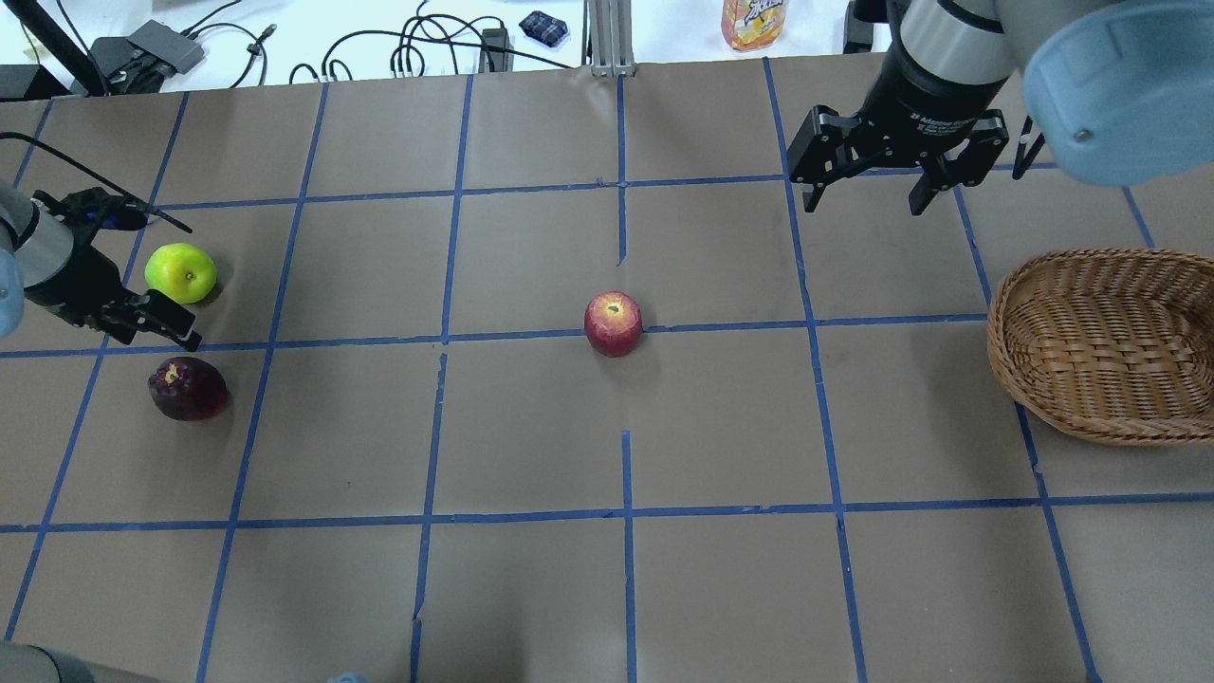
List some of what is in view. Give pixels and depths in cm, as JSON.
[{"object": "aluminium frame post", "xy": [607, 45], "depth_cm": 100.8}, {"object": "yellow juice bottle", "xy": [746, 26], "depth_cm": 113.6}, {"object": "dark blue small pouch", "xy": [545, 29], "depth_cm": 120.3}, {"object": "black monitor stand", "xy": [17, 83], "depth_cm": 117.6}]
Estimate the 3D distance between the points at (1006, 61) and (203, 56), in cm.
137.8
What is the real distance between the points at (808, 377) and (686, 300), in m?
0.188
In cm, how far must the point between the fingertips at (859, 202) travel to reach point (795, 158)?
10.2
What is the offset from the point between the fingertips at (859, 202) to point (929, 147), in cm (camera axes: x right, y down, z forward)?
0.1, -1.1, -12.4
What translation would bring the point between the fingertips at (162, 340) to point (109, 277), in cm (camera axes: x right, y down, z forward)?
2.3, -6.3, -11.4
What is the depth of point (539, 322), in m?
0.896
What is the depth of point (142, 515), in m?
0.812
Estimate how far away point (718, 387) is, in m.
0.841
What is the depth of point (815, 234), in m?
0.932
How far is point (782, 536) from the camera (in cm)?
76.6
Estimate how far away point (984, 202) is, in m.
0.939
